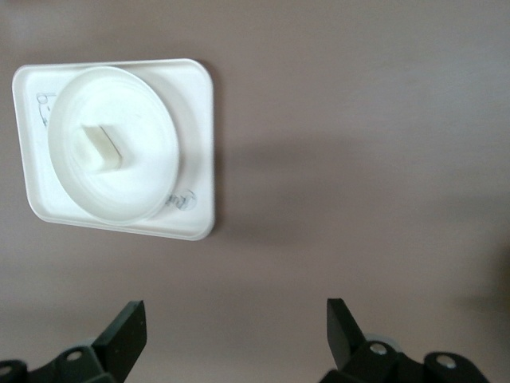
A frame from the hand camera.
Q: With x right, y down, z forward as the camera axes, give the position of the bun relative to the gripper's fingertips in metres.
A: (-0.193, -0.120, 0.241)
